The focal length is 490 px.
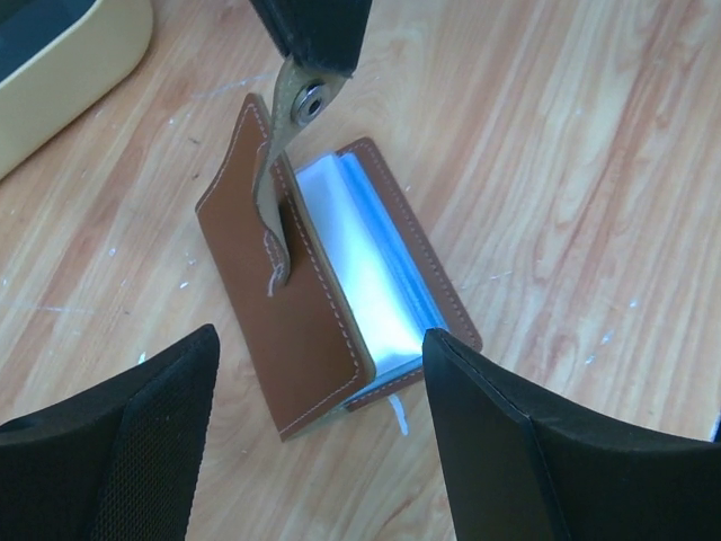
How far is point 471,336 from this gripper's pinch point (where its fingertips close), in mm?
72

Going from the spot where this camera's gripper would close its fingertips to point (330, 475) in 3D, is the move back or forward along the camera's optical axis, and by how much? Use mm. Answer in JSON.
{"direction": "forward", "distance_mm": 39}

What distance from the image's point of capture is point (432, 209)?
0.209 m

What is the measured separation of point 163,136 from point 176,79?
0.032m

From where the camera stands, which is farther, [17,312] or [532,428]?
[17,312]

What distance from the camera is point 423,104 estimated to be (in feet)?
0.726

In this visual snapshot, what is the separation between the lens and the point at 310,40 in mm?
87

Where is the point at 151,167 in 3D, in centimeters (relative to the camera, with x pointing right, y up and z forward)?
(-10.0, 4.9, 22.6)

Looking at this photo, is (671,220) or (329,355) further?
(671,220)

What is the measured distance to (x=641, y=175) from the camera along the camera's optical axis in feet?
0.674

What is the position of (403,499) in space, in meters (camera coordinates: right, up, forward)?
(0.016, -0.086, 0.184)

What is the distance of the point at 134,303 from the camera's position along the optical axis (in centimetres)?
21.1

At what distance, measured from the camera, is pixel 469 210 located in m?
0.208

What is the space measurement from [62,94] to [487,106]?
0.192m

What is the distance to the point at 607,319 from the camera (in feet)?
0.634

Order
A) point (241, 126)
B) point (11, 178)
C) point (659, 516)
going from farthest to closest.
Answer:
point (11, 178) > point (241, 126) > point (659, 516)

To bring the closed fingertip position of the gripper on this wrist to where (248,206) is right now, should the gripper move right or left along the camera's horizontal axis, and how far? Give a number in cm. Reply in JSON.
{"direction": "left", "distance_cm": 2.7}

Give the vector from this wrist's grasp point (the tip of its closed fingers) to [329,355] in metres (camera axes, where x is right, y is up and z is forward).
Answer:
(0.003, -0.004, -0.011)

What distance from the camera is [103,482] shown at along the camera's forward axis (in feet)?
0.230

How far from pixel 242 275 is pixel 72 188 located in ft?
0.383

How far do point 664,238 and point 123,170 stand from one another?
238mm

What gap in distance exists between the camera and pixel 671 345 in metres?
0.189

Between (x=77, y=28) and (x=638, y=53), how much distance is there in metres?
0.240

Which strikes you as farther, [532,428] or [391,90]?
[391,90]

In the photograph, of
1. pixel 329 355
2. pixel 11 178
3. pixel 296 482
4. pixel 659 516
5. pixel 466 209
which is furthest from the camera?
pixel 11 178

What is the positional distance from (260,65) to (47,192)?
0.400 feet

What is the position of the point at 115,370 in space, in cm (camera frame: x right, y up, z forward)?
(-10.7, -4.4, 20.4)
